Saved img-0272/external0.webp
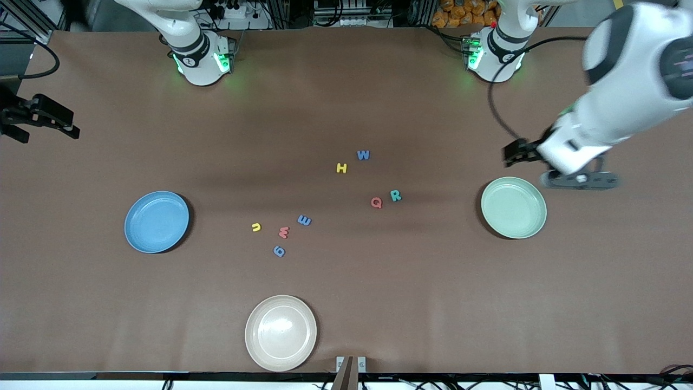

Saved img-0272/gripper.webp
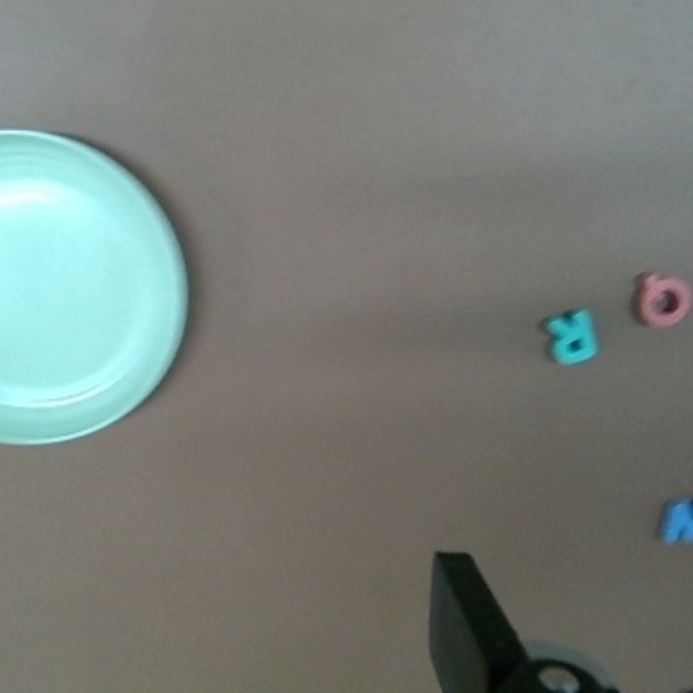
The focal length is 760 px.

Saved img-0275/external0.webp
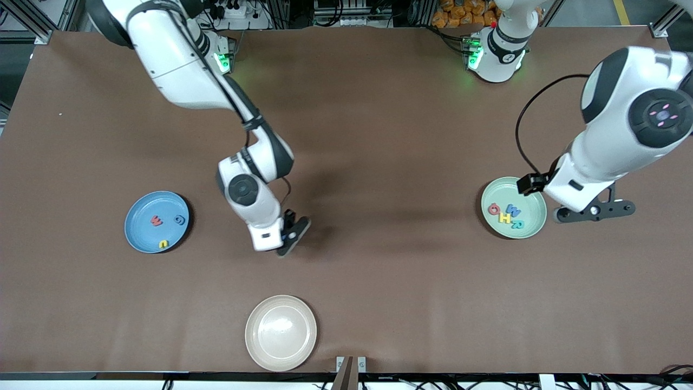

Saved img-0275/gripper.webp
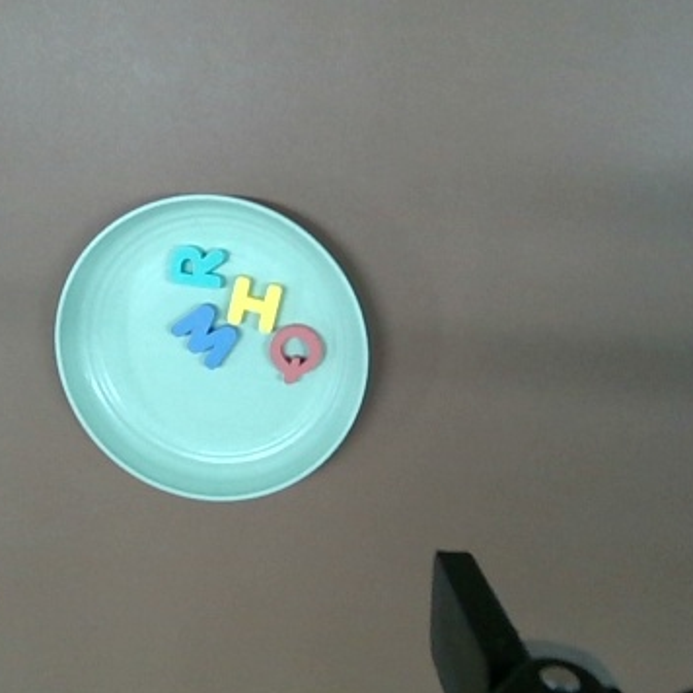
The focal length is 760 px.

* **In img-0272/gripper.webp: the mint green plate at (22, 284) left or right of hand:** left
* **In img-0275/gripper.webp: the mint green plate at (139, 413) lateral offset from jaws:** 71 mm to the left
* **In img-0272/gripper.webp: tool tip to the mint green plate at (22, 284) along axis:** 325 mm
